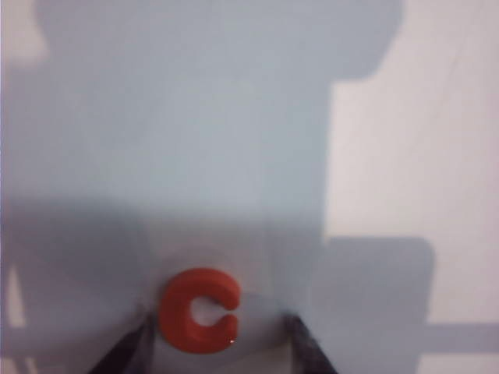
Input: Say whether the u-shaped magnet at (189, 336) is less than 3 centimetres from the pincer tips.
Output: yes
